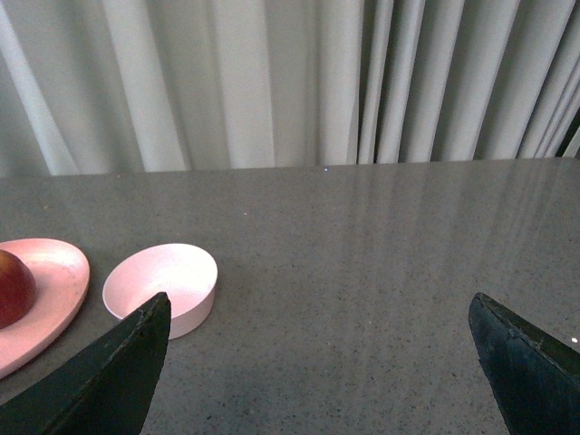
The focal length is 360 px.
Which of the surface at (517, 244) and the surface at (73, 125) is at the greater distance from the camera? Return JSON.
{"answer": "surface at (73, 125)"}
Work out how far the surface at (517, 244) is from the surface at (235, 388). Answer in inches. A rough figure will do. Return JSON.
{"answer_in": 17}
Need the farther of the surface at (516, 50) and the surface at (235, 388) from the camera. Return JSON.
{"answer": "surface at (516, 50)"}
